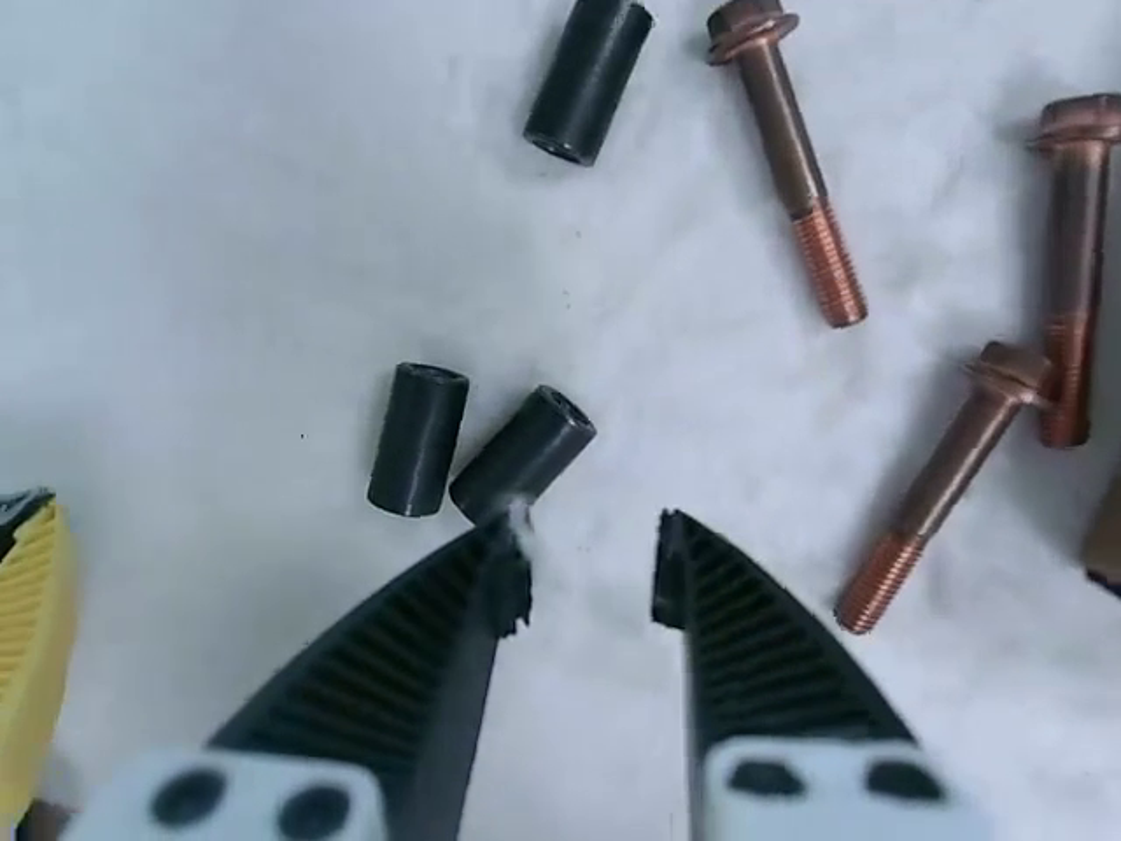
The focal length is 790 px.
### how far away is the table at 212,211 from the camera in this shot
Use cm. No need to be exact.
20

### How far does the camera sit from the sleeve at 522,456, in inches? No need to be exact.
7

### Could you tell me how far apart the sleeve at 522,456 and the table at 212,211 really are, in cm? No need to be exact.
10

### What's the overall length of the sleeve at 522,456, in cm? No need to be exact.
4

